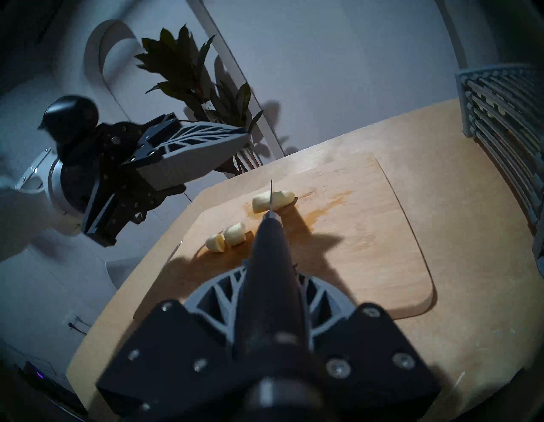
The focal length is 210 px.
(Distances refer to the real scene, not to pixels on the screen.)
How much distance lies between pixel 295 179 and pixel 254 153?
4.264 feet

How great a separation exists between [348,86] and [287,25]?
558 mm

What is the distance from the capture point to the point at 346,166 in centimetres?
30.0

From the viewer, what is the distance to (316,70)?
1.278m

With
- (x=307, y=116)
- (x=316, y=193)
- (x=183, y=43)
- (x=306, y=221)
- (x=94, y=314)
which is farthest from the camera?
(x=94, y=314)

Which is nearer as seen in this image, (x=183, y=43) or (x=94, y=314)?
(x=183, y=43)

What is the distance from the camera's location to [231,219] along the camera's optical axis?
1.152 ft

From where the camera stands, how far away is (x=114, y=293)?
182.8cm

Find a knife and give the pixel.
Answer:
[269, 248]

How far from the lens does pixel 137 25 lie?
1.154 m

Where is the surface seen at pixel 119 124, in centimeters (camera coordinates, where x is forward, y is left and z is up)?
(15.4, 12.4, 7.2)

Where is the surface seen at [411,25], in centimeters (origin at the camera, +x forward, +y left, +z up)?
(82.4, -74.9, 98.0)

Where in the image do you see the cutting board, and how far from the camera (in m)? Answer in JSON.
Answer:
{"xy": [368, 235], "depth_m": 0.183}

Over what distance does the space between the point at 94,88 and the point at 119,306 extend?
232.6cm

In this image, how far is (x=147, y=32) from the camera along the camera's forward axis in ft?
3.873

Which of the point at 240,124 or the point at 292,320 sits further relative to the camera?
the point at 240,124

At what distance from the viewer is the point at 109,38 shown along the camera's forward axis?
139.2 centimetres

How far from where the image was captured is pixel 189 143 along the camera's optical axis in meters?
0.145

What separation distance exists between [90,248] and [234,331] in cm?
239.0
